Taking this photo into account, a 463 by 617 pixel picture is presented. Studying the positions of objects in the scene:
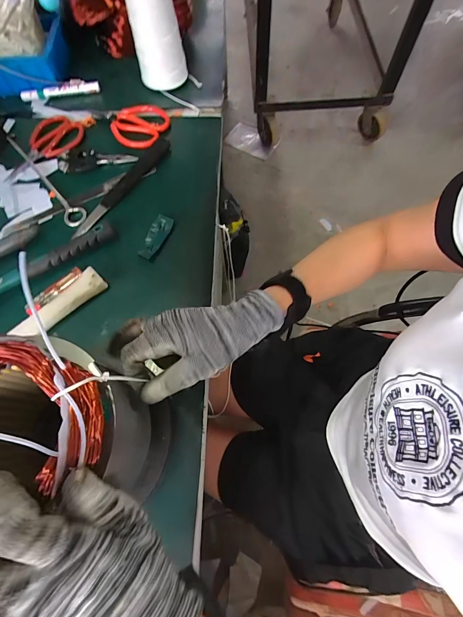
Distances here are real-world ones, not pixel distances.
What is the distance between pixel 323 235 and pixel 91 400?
1277mm

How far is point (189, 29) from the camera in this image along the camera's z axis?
2.071ft

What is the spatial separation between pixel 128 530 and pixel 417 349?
24.9 centimetres

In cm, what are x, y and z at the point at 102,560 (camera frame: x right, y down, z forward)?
(-7.5, 14.8, 17.9)

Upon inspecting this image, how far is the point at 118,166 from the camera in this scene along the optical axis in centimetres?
50.7

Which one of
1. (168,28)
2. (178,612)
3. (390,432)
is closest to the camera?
(178,612)

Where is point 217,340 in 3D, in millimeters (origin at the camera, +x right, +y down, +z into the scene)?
(-12, 28, 272)

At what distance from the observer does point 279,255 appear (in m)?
1.26

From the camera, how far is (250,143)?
1536mm

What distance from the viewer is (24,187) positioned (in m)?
0.50

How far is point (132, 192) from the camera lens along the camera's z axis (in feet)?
1.62

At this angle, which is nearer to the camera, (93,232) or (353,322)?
(93,232)

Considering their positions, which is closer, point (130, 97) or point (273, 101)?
point (130, 97)

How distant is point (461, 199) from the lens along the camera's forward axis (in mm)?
264

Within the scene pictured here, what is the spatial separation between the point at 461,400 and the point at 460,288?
9.3 centimetres

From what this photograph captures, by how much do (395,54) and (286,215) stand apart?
2.412ft

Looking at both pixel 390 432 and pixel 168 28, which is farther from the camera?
pixel 168 28

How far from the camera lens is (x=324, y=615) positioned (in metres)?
0.46

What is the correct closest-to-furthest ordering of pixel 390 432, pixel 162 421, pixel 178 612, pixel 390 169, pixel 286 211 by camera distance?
pixel 178 612
pixel 390 432
pixel 162 421
pixel 286 211
pixel 390 169

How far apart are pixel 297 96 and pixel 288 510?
6.531 feet

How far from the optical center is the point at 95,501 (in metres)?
0.19

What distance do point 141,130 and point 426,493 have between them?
0.61 m

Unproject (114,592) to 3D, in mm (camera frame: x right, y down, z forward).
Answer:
(-68, 165, 177)
